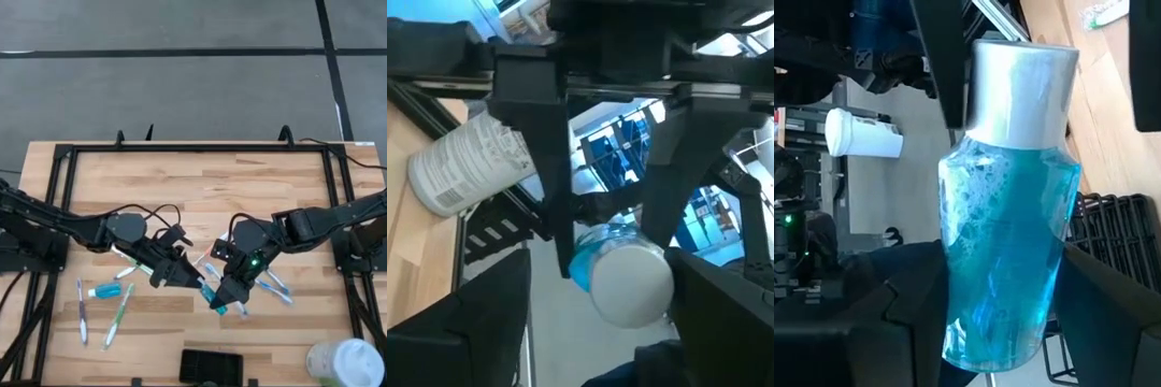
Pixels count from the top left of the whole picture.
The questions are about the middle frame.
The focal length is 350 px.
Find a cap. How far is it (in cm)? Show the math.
Pixel: (630, 285)
Edge pixels: (590, 285), (673, 285)
Apparent size = 673 - 590 = 83 px
Real size ≈ 2.3 cm
Depth = focal length * real size / apparent size = 350 * 2.3 / 83 = 9.7 cm
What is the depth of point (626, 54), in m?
0.121
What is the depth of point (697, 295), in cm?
8.5
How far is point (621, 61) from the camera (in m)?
0.121
